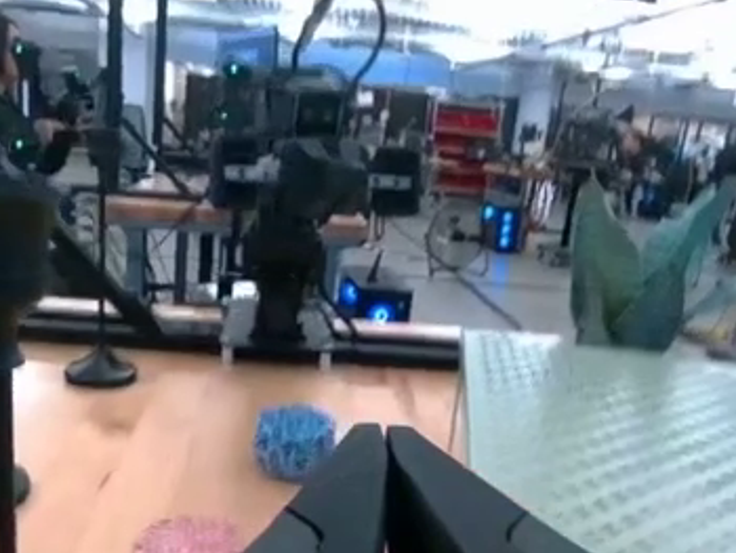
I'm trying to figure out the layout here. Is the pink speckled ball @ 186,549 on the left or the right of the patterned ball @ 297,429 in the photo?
left
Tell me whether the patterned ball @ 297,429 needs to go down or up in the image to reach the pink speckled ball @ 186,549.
down
